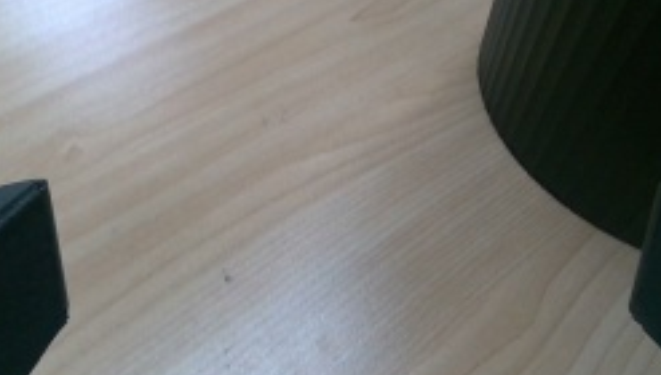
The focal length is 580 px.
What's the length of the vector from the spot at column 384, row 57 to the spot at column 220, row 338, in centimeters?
The spot at column 384, row 57 and the spot at column 220, row 338 are 16.4 centimeters apart.
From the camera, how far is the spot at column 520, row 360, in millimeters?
From where the picture was taken, the spot at column 520, row 360 is about 205 millimeters away.
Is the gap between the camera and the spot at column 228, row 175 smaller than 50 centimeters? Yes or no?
yes
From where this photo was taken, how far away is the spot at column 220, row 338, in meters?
In this image, the depth of the spot at column 220, row 338 is roughly 0.202 meters.
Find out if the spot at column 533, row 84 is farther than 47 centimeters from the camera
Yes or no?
no
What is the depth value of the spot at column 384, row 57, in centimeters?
The spot at column 384, row 57 sits 29.5 centimeters from the camera.
